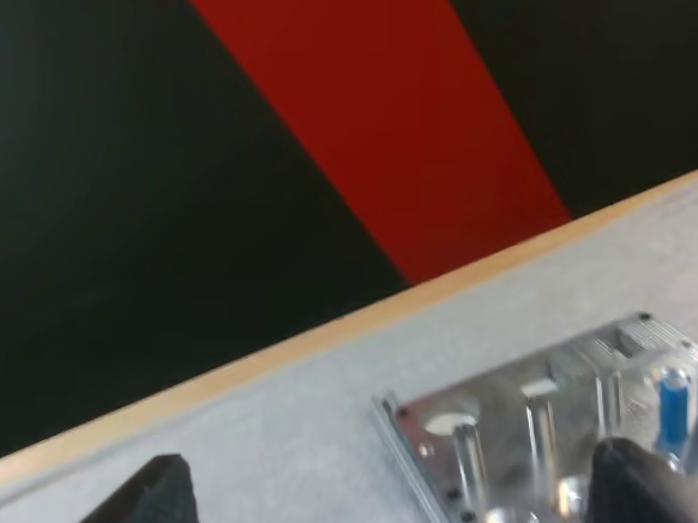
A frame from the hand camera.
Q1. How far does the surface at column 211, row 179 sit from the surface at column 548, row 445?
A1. approx. 64.9 centimetres

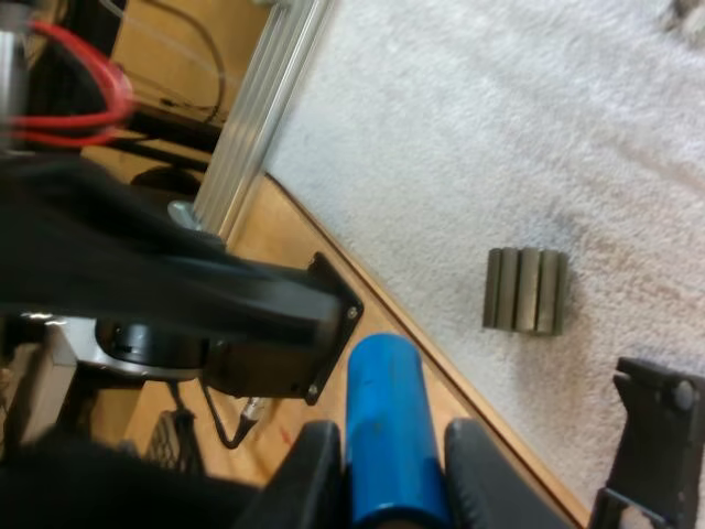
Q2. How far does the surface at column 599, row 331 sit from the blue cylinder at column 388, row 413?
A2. approx. 24.3 centimetres

